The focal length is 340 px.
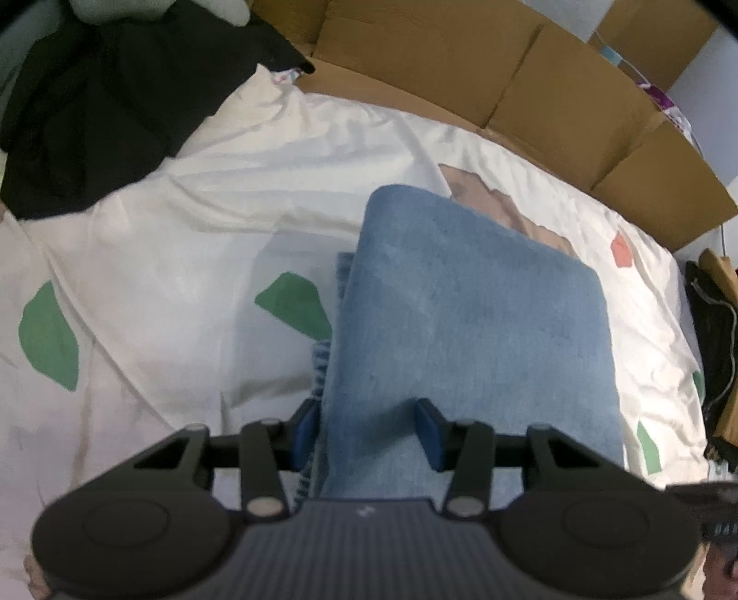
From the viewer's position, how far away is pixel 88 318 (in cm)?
16.7

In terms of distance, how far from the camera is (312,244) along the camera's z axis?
9.49 inches

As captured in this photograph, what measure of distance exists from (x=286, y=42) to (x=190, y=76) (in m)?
0.228

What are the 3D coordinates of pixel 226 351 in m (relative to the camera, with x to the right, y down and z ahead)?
(-0.087, 0.015, 0.195)

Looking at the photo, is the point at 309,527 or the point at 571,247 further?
the point at 571,247

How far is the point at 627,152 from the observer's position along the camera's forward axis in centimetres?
35.2

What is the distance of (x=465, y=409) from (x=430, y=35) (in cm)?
48.3

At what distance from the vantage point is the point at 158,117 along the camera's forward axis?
8.08 inches

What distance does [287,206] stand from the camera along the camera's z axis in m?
0.246

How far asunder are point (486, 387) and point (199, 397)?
158 millimetres

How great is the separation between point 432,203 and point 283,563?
0.179 m

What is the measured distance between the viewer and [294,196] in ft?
0.827

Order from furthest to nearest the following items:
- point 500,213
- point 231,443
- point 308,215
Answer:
1. point 500,213
2. point 308,215
3. point 231,443

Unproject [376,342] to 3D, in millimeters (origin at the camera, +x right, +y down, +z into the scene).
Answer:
(3, 7, 144)

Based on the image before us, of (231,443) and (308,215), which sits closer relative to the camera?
(231,443)

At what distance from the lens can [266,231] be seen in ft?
0.768

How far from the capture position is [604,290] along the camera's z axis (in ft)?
1.099

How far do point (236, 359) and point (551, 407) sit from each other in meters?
0.186

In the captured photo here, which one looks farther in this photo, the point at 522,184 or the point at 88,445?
the point at 522,184

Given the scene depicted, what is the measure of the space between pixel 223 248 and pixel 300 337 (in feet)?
0.279

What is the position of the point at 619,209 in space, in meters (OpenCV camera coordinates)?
(0.417, -0.195, 0.433)

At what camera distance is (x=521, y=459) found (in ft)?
0.289

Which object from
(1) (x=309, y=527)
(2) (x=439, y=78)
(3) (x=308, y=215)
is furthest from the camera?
(2) (x=439, y=78)
